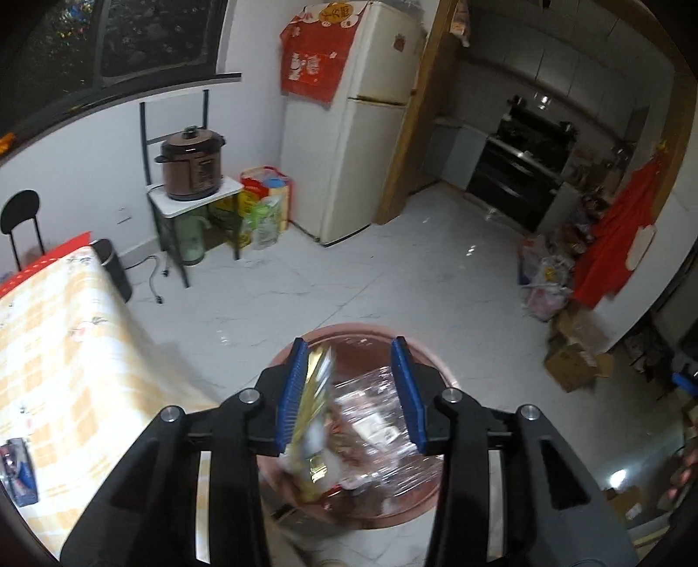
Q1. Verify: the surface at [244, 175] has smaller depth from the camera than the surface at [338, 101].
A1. no

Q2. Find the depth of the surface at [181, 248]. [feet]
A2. around 3.7 feet

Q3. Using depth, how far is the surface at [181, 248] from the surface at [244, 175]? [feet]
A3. around 2.0 feet

